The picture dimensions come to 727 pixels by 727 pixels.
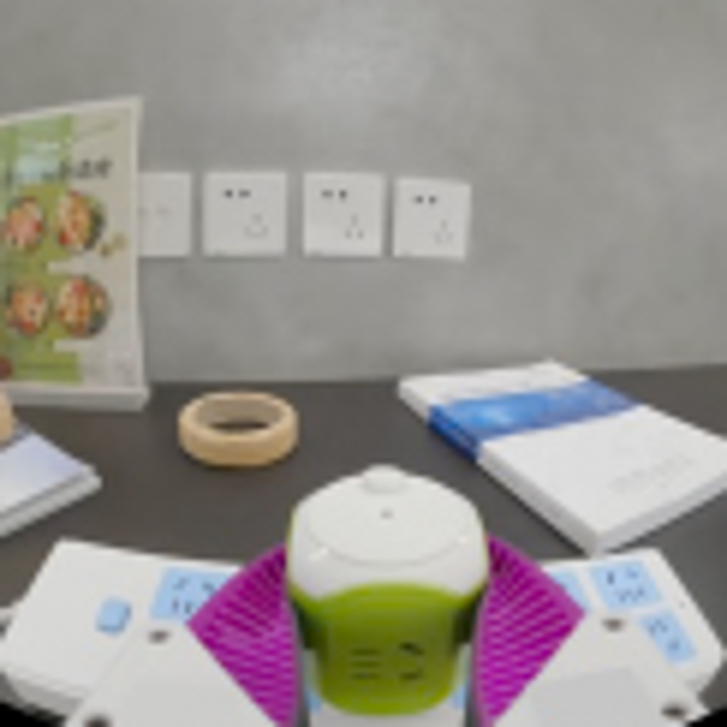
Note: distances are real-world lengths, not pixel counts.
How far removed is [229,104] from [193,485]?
42.4cm

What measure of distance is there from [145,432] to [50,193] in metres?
0.289

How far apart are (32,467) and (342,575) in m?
0.403

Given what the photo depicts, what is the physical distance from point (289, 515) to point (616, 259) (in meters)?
0.591

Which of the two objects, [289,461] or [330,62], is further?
[330,62]

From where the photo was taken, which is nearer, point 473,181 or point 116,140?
point 116,140

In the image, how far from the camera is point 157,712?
69 millimetres

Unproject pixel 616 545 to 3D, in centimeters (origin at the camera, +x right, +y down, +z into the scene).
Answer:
(18.6, 13.6, 33.6)

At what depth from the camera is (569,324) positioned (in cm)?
70.7

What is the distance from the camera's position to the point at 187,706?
7.2 centimetres

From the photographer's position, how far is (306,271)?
0.620 metres

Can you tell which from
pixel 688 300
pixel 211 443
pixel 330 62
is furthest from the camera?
pixel 688 300

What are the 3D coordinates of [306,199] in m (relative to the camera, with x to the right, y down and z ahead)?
(-0.067, -0.193, 0.593)

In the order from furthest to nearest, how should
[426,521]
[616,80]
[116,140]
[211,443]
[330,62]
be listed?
[616,80]
[330,62]
[116,140]
[211,443]
[426,521]

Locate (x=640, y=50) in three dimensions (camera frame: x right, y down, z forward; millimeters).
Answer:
(421, -469, 599)

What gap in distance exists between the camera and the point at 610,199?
662 millimetres

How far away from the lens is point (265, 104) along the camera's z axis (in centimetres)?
55.0

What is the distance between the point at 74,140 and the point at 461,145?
46.5cm

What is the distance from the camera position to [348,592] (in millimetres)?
109

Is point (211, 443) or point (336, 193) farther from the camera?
point (336, 193)

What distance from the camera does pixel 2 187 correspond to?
0.473 m

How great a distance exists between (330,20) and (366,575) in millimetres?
623

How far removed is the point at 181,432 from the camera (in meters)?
0.464
